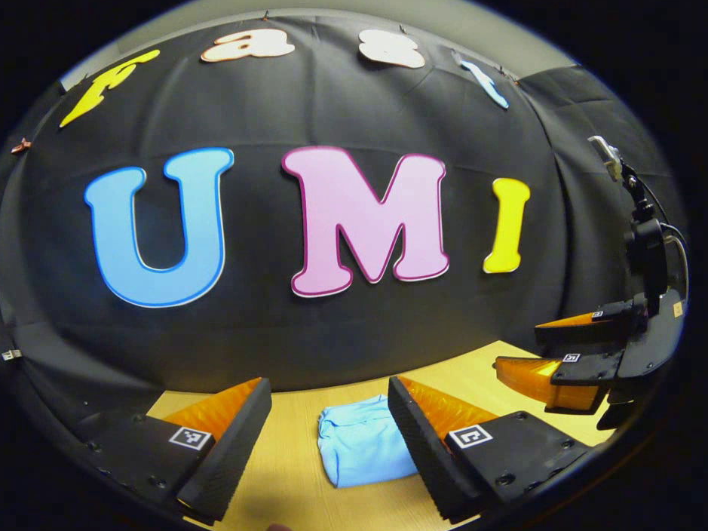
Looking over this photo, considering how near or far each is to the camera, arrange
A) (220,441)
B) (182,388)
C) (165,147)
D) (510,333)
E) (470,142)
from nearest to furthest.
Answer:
(220,441)
(165,147)
(182,388)
(470,142)
(510,333)

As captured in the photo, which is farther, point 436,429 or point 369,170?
point 369,170

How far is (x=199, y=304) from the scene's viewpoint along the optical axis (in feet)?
1.280

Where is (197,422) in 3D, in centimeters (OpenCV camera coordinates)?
(-6.2, 7.4, 6.3)

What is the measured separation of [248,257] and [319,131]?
0.324 meters

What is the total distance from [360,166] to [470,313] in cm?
50.0

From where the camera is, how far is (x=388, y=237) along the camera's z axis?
1.571 feet

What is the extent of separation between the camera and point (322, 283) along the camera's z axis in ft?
1.490

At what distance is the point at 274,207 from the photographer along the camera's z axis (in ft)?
1.368

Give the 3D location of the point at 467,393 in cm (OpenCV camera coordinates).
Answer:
(27.7, 33.4, 44.9)

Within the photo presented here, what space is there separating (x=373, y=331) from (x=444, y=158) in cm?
49.4

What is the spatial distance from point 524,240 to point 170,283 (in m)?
0.930

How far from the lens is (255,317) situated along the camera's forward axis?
0.433 meters

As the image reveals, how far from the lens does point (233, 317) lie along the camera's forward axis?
16.42 inches

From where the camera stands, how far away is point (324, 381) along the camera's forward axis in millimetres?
518

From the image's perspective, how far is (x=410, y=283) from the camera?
0.514 meters

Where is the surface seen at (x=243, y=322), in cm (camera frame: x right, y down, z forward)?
(-21.5, 12.7, 42.6)

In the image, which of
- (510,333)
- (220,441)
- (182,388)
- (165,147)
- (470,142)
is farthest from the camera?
(510,333)

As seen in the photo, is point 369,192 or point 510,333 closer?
point 369,192

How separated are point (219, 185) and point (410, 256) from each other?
41.4 centimetres

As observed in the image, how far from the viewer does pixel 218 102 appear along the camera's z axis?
1.147 feet

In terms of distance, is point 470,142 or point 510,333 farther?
point 510,333

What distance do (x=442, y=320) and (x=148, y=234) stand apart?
0.694m
